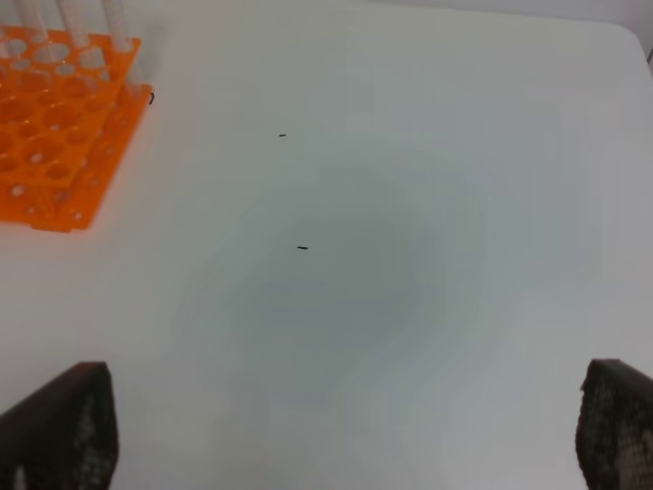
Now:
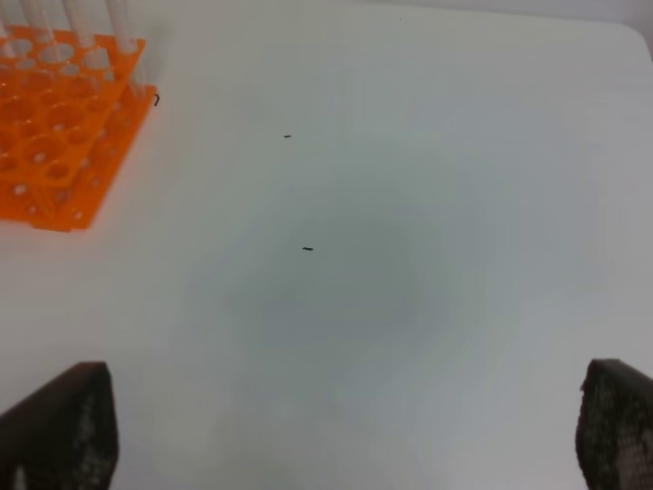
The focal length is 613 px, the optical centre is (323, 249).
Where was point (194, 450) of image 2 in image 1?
[194, 451]
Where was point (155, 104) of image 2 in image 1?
[150, 103]
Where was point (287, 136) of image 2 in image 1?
[284, 135]
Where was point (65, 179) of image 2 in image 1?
[63, 179]
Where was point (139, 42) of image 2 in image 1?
[134, 41]
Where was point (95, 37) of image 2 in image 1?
[90, 36]
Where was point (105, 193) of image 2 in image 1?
[102, 193]
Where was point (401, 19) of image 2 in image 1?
[397, 18]
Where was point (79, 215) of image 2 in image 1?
[78, 216]
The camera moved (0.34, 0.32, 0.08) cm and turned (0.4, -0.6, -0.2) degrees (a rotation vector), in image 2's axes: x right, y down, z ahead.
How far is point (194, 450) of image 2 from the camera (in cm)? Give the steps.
Same point in image 1: (194, 451)
Lens distortion: small
Corrected for the turn = (194, 451) rotated by (-0.4, 0.6, 0.2) degrees = (200, 455)
Shift in x = 200 − 194 = 6 px, too small to triangulate
Estimated depth ≈ 36.7 cm
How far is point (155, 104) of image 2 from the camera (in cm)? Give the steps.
Same point in image 1: (150, 103)
Lens distortion: small
Corrected for the turn = (150, 103) rotated by (-0.4, 0.6, 0.2) degrees = (158, 107)
Shift in x = 158 − 155 = 3 px, too small to triangulate
Estimated depth ≈ 56.8 cm
